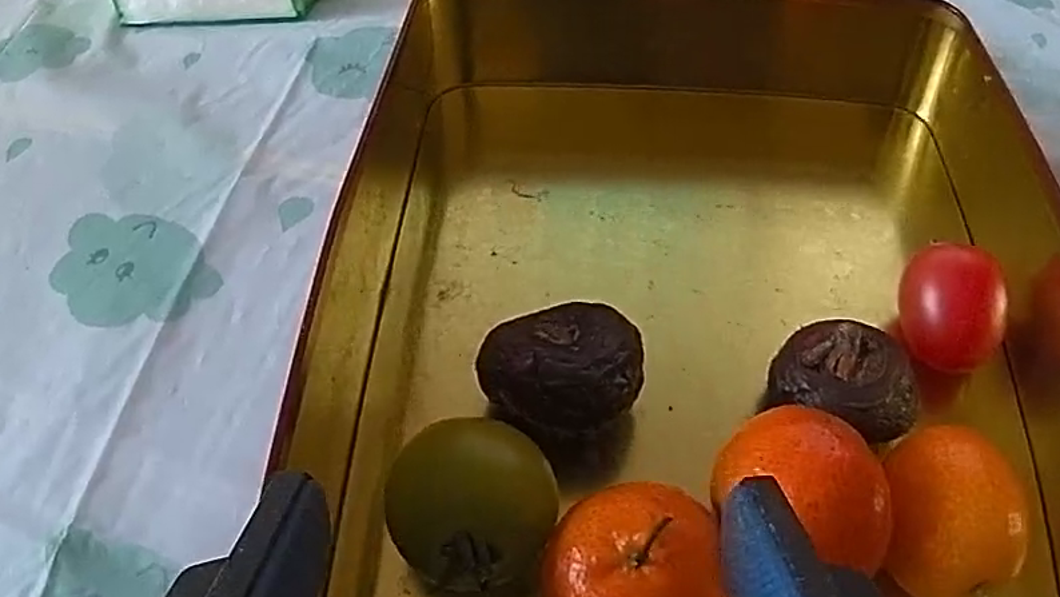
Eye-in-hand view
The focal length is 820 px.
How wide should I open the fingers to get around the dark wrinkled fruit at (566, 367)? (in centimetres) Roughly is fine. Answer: 4
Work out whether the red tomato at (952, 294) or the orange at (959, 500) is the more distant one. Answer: red tomato
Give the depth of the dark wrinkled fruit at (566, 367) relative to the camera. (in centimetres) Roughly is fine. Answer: 17
